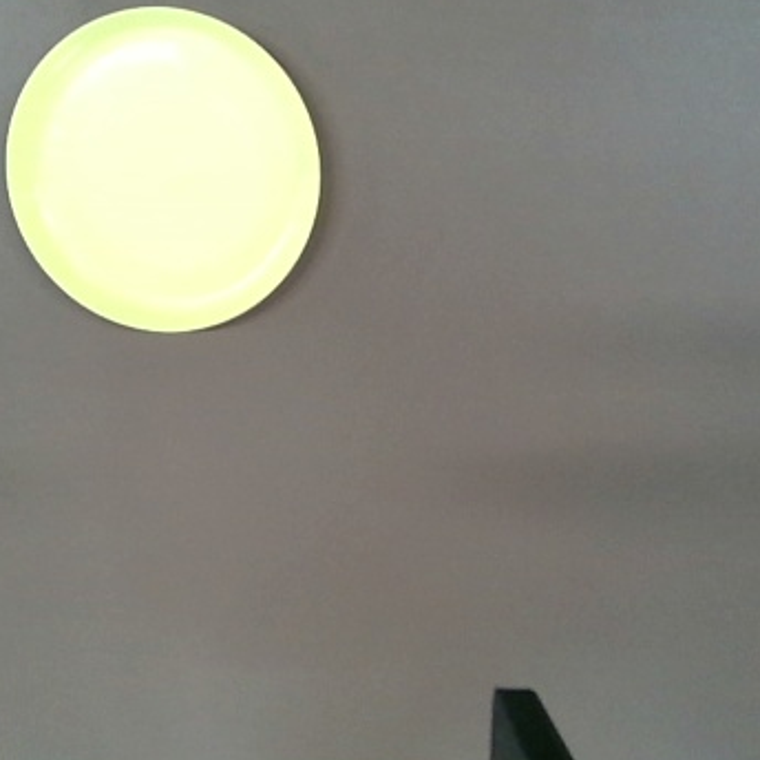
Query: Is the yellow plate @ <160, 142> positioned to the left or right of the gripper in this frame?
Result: left
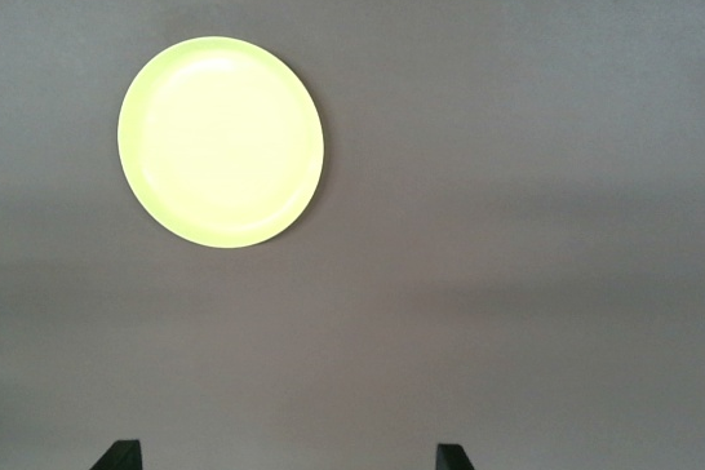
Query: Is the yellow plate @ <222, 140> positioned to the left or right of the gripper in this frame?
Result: left
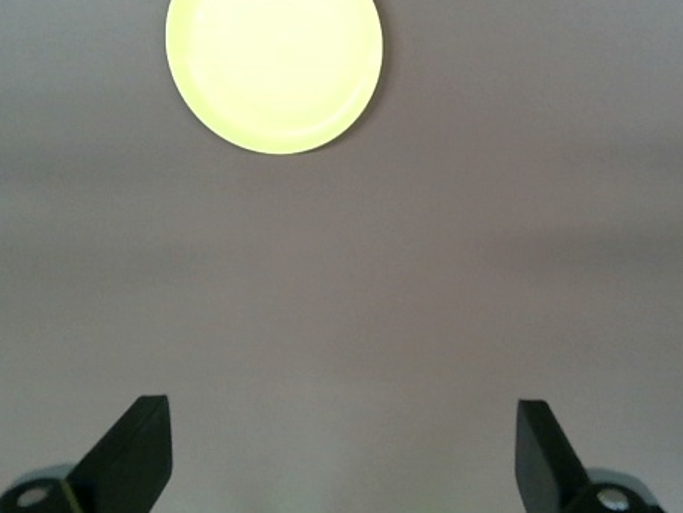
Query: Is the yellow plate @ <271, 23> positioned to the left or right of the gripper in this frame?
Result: left
